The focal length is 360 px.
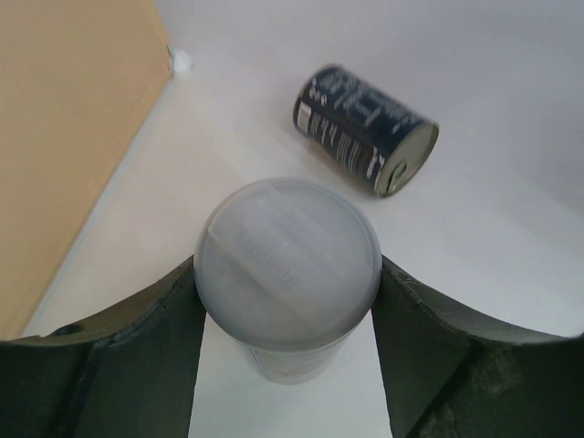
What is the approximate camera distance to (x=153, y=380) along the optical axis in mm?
85

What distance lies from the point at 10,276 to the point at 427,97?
415 mm

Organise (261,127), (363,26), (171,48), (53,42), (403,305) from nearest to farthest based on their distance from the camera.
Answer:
1. (403,305)
2. (53,42)
3. (261,127)
4. (171,48)
5. (363,26)

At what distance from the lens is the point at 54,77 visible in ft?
0.918

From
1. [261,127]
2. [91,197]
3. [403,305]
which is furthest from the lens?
[261,127]

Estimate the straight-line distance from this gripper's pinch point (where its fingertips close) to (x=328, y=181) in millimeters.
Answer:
199

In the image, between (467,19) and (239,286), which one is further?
(467,19)

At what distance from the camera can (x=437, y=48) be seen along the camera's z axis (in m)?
0.416

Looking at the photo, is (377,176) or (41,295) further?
(41,295)

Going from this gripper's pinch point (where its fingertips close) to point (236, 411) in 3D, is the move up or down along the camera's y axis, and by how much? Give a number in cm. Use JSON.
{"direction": "down", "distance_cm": 11.6}

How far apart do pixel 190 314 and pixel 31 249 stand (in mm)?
248

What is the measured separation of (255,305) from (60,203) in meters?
0.271

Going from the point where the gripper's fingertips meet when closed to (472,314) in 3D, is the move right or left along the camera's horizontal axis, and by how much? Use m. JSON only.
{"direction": "right", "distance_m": 0.045}

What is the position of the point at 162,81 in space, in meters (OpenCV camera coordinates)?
(-0.156, -0.163, 0.418)

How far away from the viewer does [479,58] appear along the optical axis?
39.9 centimetres

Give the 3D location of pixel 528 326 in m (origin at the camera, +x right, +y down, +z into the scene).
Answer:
(0.170, 0.078, 0.255)

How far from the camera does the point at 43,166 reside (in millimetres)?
282

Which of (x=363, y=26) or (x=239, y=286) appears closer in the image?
(x=239, y=286)

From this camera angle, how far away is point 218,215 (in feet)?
0.431

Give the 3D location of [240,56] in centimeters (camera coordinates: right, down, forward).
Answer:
(-6.9, -20.7, 44.7)

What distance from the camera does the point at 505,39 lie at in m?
0.411

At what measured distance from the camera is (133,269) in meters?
0.312

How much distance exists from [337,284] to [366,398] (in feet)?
0.544

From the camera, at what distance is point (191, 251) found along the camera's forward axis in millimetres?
316

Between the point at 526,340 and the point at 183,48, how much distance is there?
0.511 metres

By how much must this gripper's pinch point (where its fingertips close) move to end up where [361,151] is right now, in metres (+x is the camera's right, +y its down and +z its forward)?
(0.055, -0.073, 0.131)

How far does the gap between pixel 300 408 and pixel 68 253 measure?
247 millimetres
